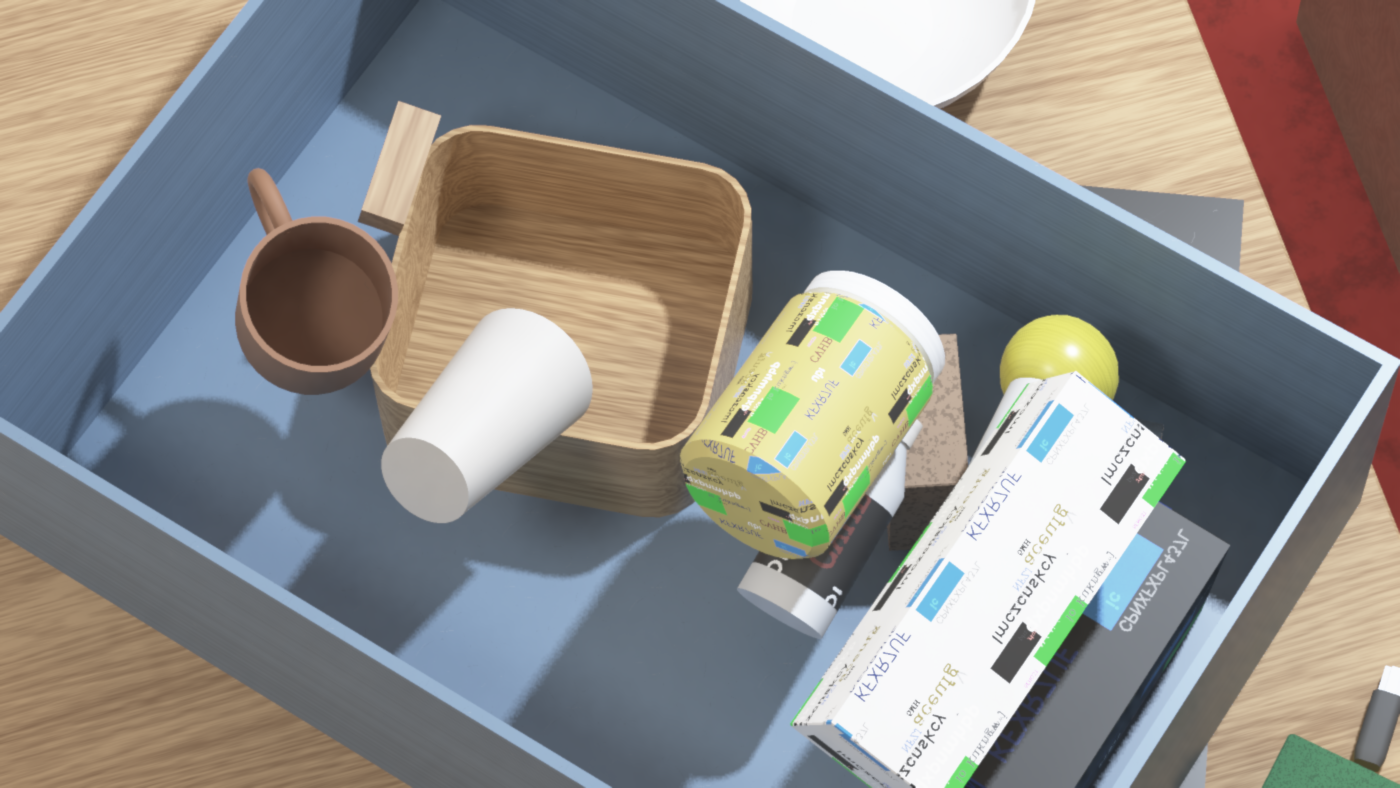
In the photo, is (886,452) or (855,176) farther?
(855,176)

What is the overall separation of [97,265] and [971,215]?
45.2 centimetres

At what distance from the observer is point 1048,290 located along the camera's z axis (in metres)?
2.232

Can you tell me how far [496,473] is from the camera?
6.830ft

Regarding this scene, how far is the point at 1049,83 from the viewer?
235.0 cm

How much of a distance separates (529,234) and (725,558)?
0.219 meters

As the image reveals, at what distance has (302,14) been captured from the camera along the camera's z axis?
2241mm

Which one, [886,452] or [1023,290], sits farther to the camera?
[1023,290]

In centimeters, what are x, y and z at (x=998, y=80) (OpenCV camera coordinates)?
(16.5, -17.4, 235.2)

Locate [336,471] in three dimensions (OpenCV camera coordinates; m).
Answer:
(-0.193, 0.041, 2.255)

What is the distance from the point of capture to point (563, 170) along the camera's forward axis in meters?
2.266

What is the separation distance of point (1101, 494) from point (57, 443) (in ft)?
1.889

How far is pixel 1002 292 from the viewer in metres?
2.266

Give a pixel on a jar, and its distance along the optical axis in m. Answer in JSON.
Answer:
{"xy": [813, 415], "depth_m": 2.038}

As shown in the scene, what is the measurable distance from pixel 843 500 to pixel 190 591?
335 millimetres

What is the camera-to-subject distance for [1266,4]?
337.5cm

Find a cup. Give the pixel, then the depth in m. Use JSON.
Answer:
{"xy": [487, 414], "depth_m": 2.079}

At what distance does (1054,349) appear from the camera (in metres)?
2.131
